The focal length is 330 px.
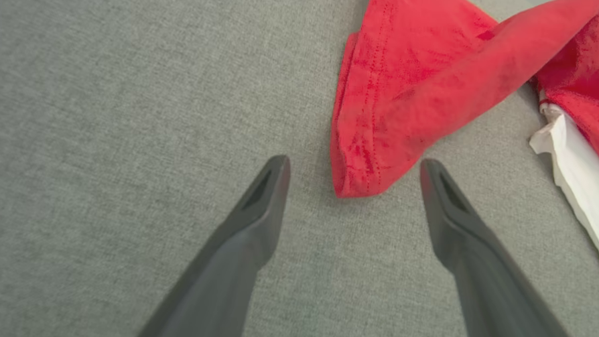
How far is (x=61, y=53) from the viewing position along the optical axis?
0.145 meters

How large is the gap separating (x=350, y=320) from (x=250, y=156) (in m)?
0.088

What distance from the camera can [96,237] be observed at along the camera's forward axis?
0.131m

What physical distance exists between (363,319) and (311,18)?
0.554ft

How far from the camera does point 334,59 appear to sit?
188 millimetres

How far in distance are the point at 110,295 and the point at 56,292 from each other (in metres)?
0.017

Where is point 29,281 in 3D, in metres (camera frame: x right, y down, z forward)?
(-0.092, 0.039, 0.123)

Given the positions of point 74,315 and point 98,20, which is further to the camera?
point 98,20

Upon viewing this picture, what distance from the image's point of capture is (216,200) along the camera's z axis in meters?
0.145

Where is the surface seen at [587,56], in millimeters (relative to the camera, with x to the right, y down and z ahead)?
(200, -78, 196)

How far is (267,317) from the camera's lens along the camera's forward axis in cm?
14.1

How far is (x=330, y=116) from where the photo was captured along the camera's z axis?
0.571 ft

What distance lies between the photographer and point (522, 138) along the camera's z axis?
217mm

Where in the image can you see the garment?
[425, 66]

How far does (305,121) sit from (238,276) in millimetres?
106

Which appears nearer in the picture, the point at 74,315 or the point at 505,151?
the point at 74,315

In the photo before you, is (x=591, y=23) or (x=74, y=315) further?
(x=591, y=23)

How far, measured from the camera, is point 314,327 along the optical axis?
0.146 meters
